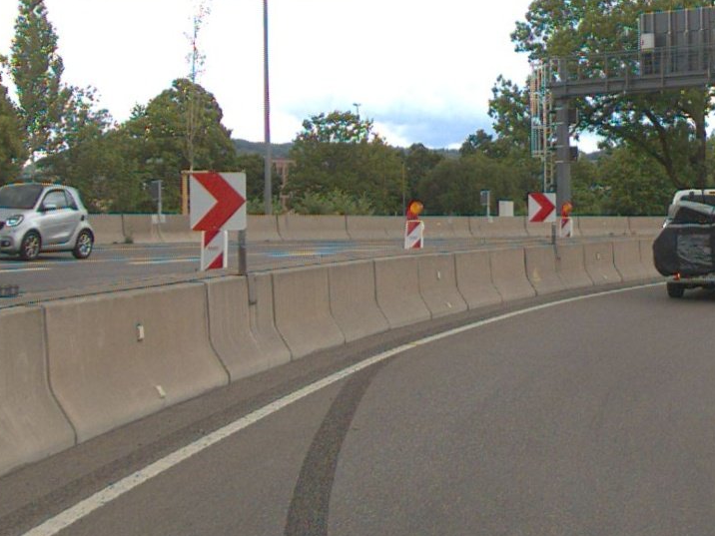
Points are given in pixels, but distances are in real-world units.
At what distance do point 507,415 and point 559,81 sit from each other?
211ft

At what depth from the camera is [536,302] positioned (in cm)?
2520

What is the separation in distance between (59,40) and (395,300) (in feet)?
86.9

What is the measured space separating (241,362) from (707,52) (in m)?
48.9

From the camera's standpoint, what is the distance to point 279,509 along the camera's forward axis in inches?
325

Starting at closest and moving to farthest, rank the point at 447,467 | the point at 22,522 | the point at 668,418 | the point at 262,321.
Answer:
the point at 22,522 < the point at 447,467 < the point at 668,418 < the point at 262,321

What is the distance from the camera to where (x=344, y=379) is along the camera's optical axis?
14183 mm

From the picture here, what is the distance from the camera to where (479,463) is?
986cm

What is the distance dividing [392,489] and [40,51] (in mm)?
36307

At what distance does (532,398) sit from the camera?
1324cm

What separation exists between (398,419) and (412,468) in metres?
2.09

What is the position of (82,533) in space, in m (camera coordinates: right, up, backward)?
(-1.26, -1.16, -7.62)

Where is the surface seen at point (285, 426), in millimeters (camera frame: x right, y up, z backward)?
(-488, -1039, -11227)

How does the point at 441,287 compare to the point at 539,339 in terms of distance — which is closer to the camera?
the point at 539,339

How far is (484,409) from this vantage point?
40.2 feet

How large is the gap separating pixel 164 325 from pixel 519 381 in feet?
11.8

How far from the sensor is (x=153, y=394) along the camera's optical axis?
38.1 feet

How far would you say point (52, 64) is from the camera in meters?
44.1

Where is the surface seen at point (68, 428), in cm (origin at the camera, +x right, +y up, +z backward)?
(-173, -92, -999)

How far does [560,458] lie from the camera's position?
1010 cm

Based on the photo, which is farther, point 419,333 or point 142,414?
point 419,333

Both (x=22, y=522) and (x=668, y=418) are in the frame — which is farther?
(x=668, y=418)

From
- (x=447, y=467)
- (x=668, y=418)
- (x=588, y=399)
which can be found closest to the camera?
(x=447, y=467)
